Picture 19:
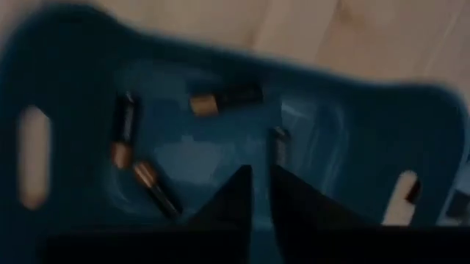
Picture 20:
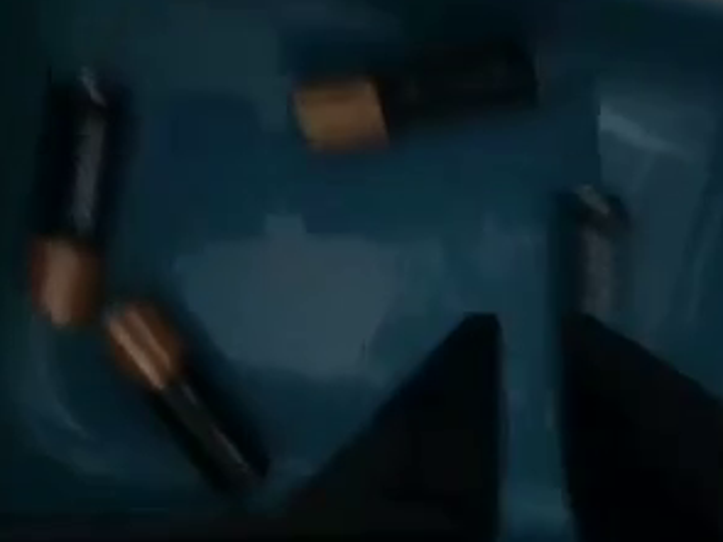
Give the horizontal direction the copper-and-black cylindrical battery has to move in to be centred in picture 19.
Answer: right
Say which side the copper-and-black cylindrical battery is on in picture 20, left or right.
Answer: left
